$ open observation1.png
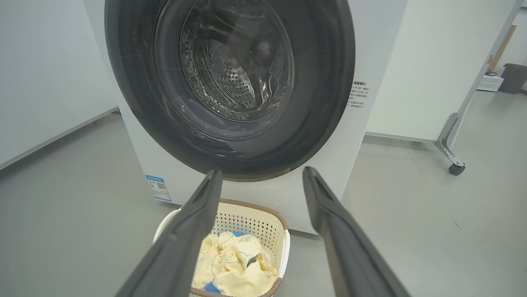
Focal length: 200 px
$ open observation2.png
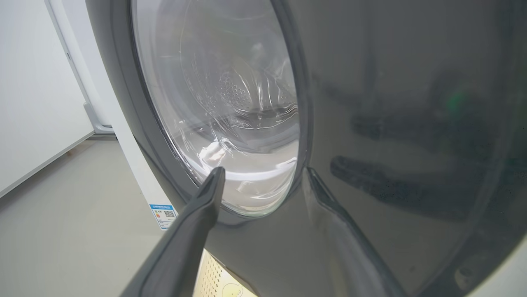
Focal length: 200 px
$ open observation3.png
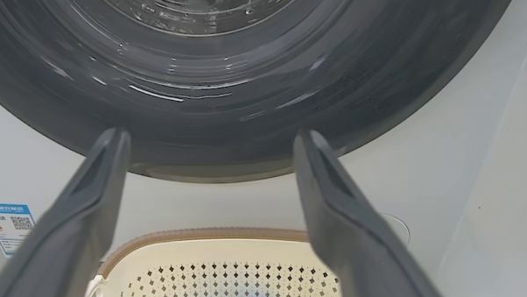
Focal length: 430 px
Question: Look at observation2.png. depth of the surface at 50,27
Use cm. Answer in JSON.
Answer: {"estimate_cm": 89.1}

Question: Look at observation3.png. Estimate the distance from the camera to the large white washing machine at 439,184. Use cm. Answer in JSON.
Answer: {"estimate_cm": 50.3}

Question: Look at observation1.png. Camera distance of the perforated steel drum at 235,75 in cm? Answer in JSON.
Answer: {"estimate_cm": 46.3}

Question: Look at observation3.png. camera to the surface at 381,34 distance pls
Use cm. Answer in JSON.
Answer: {"estimate_cm": 34.6}

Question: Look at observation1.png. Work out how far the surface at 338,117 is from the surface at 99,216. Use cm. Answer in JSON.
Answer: {"estimate_cm": 80.4}

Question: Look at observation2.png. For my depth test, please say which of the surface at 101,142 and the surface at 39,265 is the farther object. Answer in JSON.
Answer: {"estimate": "surface at 101,142"}

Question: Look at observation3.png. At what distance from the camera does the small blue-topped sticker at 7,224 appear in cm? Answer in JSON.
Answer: {"estimate_cm": 54.2}

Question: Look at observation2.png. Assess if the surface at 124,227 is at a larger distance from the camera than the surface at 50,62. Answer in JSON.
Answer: {"estimate": false}

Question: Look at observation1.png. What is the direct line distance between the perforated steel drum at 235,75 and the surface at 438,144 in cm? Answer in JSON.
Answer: {"estimate_cm": 112.7}

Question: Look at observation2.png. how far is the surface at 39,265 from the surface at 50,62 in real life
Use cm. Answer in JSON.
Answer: {"estimate_cm": 89.2}

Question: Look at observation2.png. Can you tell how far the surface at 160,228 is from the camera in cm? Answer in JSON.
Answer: {"estimate_cm": 64.1}

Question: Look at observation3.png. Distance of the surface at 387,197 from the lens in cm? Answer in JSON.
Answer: {"estimate_cm": 51.4}

